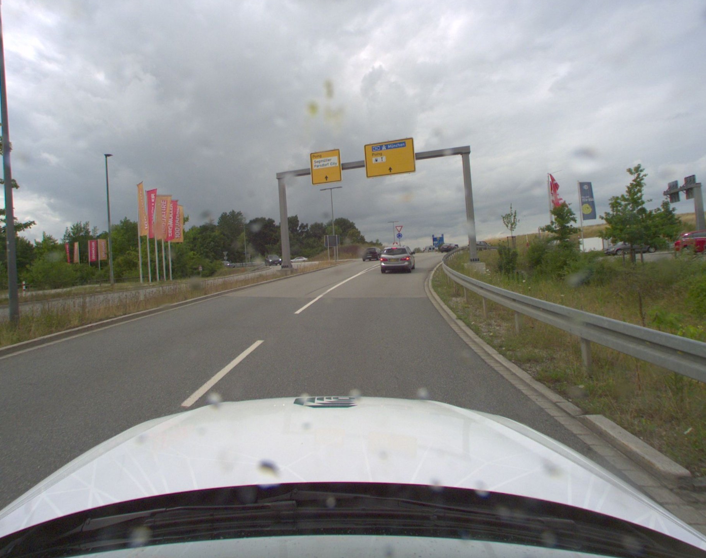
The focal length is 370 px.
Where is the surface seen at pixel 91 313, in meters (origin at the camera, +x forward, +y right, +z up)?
(7.96, -5.91, -0.78)

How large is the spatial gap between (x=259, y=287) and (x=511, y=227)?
31271mm

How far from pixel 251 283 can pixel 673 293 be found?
58.2 ft

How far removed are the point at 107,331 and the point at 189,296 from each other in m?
4.81

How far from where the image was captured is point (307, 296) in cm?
1293

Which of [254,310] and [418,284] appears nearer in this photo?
[254,310]

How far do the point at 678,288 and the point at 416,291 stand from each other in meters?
11.1

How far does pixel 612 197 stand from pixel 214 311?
65.8 ft

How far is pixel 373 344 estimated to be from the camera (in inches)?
259

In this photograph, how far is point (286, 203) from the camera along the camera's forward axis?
24245 millimetres

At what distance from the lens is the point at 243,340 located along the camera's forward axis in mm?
6507

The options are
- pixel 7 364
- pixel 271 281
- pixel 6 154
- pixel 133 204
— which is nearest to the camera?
pixel 7 364

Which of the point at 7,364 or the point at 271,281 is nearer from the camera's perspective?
the point at 7,364

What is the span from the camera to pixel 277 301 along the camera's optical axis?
38.7 feet

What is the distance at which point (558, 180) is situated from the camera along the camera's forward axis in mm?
35241

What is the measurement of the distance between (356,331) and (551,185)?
34.6 metres

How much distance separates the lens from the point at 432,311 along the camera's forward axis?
9711mm

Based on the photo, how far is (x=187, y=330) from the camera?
752 centimetres

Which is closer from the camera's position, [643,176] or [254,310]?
[254,310]

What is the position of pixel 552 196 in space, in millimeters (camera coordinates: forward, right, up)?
(35493, 17906, 7509)

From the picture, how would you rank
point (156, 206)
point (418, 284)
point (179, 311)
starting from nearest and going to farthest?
point (179, 311)
point (418, 284)
point (156, 206)

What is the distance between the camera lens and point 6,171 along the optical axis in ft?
21.8

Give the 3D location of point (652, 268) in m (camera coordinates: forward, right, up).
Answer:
(20.78, 15.23, 0.63)
